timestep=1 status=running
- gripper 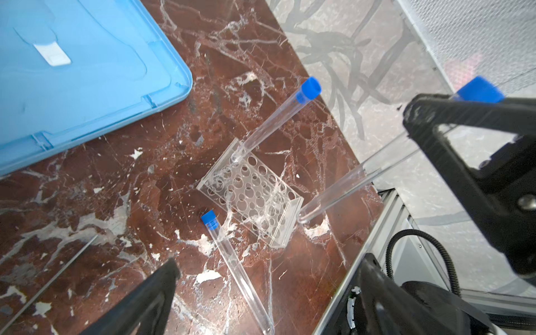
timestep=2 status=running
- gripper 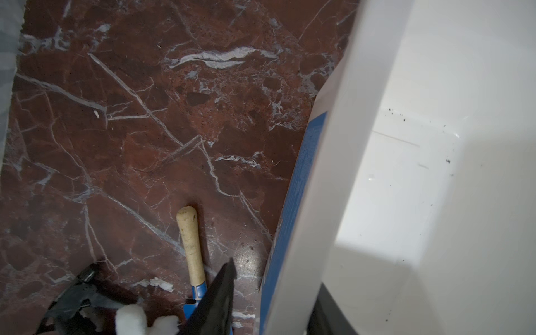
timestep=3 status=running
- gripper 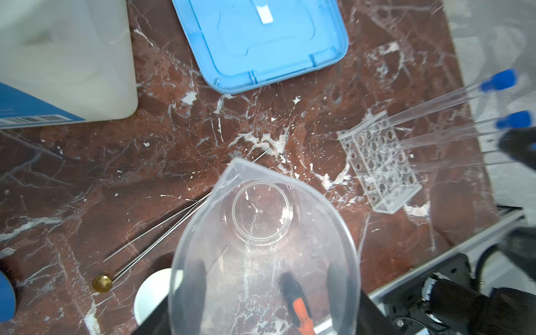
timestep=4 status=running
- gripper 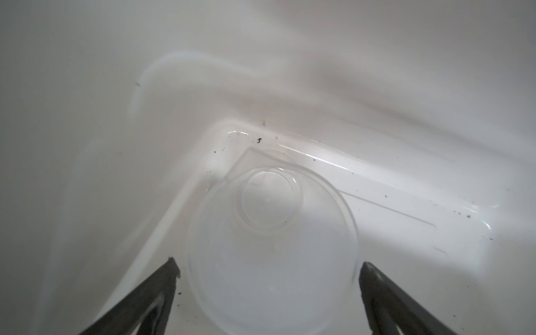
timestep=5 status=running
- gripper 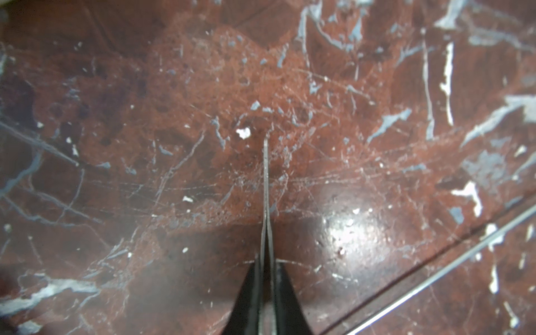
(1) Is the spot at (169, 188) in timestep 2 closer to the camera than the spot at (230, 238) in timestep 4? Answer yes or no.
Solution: no
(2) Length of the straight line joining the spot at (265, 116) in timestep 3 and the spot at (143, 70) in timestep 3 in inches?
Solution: roughly 6.5 inches
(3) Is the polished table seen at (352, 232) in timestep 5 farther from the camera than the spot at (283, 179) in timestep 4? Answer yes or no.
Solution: no
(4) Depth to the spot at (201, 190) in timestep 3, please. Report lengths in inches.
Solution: roughly 9.8 inches
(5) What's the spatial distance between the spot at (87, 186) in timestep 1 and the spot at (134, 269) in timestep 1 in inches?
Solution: roughly 3.6 inches
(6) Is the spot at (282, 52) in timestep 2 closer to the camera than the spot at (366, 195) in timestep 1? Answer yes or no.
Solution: yes
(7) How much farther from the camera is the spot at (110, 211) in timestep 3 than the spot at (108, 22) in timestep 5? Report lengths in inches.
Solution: 5.3 inches
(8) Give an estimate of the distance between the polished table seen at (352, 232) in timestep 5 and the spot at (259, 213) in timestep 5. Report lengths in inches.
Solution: roughly 1.9 inches
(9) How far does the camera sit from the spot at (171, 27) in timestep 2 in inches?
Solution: roughly 8.4 inches
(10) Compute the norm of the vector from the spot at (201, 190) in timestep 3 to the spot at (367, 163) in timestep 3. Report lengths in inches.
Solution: roughly 10.5 inches
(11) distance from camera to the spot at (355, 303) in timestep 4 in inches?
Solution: roughly 7.2 inches
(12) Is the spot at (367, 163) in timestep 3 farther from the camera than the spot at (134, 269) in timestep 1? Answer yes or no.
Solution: yes
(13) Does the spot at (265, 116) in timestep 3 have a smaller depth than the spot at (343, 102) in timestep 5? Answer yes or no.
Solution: no
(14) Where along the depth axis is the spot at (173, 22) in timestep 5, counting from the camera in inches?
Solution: roughly 3.3 inches
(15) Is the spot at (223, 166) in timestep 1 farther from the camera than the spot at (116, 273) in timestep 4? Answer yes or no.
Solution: yes
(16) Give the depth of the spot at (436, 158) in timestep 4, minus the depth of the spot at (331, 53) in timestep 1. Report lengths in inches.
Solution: -12.2 inches
